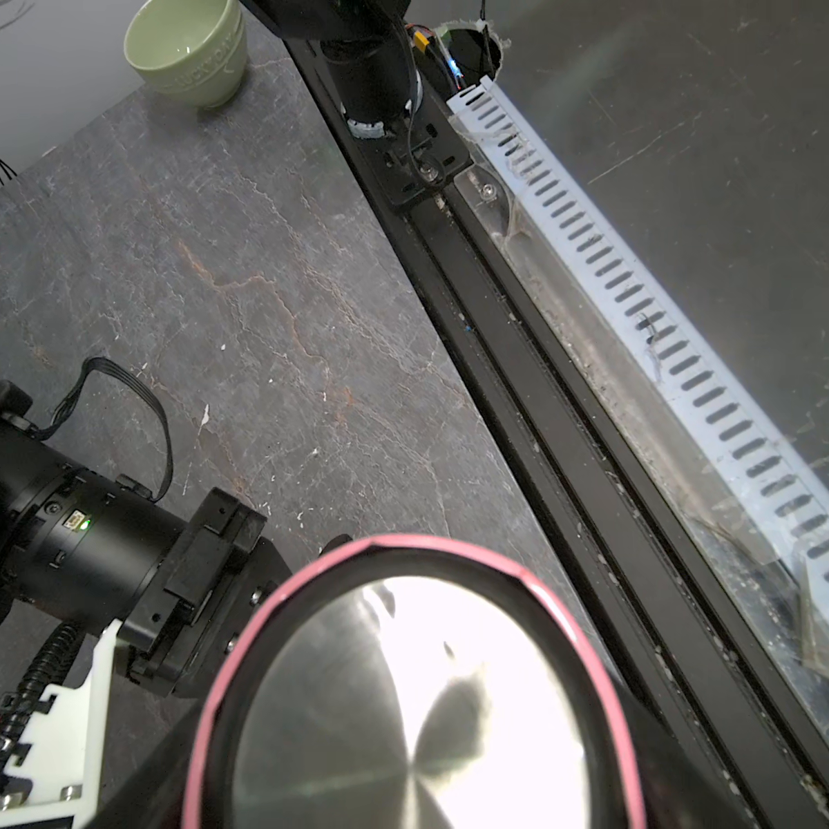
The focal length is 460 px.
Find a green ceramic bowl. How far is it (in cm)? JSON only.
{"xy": [201, 64], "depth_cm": 41.7}
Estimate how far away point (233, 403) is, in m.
0.363
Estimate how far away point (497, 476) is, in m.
0.292
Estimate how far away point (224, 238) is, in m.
0.419
